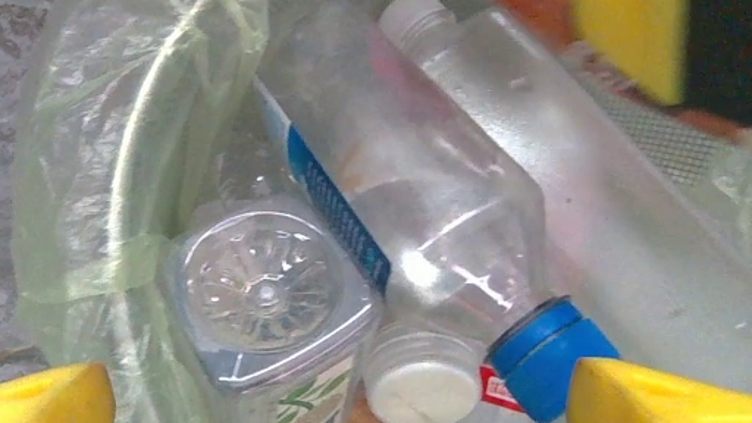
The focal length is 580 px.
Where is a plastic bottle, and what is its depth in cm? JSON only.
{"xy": [438, 216], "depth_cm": 16.4}
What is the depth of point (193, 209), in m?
0.192
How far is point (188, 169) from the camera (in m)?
0.188
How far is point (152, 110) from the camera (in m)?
0.165
